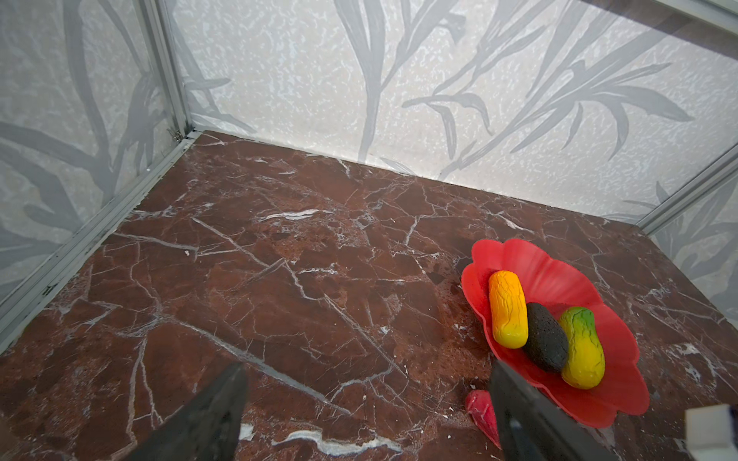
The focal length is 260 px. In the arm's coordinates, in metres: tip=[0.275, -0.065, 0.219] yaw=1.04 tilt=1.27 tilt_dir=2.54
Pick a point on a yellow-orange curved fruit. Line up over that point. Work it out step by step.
Yellow-orange curved fruit: at (506, 290)
Spot straight below the gripper: (310, 459)
Offset right in the image ≈ 0.256 m
Offset up in the image ≈ 0.180 m
Image right, in the arm's axes = (cos(yaw), sin(yaw)) = (cos(1.04), sin(1.04)) = (0.506, 0.862)
Image up, in the arm's axes = (-sin(yaw), cos(yaw)) = (-0.862, 0.506)
Move = offset right × image right + offset up × image up = 0.256 × (0.506, 0.862) + 0.180 × (-0.862, 0.506) = (-0.026, 0.312) m
Target = tip + move = (0.275, -0.065) + (-0.026, 0.312) = (0.249, 0.247) m
Length of the move = √((-0.026)² + 0.312²) = 0.313 m
Lined up before the move (within 0.02 m)? 0.313 ≥ 0.02, so no
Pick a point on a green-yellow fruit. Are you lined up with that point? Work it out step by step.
Green-yellow fruit: at (582, 372)
Spot straight below the gripper: (310, 459)
Offset right in the image ≈ 0.319 m
Offset up in the image ≈ 0.078 m
Image right, in the arm's axes = (cos(yaw), sin(yaw)) = (cos(1.04), sin(1.04)) = (0.506, 0.862)
Image up, in the arm's axes = (-sin(yaw), cos(yaw)) = (-0.862, 0.506)
Move = offset right × image right + offset up × image up = 0.319 × (0.506, 0.862) + 0.078 × (-0.862, 0.506) = (0.094, 0.314) m
Target = tip + move = (0.275, -0.065) + (0.094, 0.314) = (0.369, 0.249) m
Length of the move = √(0.094² + 0.314²) = 0.328 m
Lined up (within 0.02 m)? 0.328 ≥ 0.02, so no
